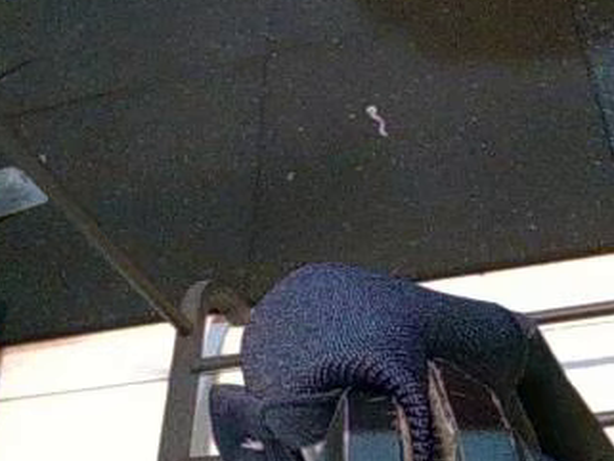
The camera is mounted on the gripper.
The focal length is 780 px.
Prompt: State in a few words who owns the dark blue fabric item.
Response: Can't tell from the photo.

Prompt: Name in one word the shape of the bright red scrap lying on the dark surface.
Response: Pale

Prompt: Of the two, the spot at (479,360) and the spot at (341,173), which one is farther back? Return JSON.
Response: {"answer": "spot at (341,173)"}

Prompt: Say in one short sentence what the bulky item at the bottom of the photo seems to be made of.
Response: It seems to be made of textured woven or knitted fabric.

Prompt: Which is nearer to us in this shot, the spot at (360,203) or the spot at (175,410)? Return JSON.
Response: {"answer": "spot at (175,410)"}

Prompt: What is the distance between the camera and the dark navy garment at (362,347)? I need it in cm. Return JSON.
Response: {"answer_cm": 11.3}

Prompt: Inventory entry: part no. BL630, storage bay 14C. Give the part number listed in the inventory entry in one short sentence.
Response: The part number listed is BL630.

